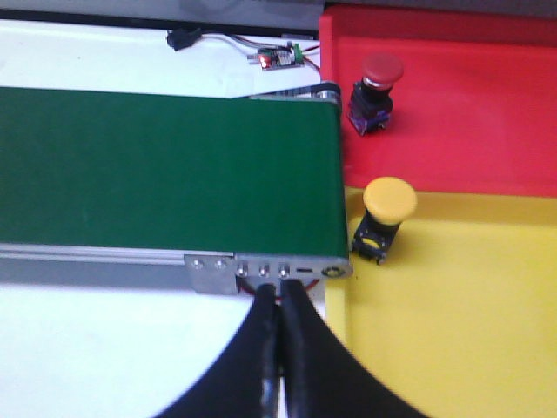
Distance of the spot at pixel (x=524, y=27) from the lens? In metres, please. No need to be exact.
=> approximately 0.49 metres
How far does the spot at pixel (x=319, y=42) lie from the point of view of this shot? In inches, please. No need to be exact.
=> approximately 18 inches
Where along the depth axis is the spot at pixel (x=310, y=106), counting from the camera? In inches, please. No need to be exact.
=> approximately 14 inches
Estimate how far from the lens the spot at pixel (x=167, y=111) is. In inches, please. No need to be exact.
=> approximately 14 inches
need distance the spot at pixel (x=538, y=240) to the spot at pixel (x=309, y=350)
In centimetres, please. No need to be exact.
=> approximately 37 centimetres
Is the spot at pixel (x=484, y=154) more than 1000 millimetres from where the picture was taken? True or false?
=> false
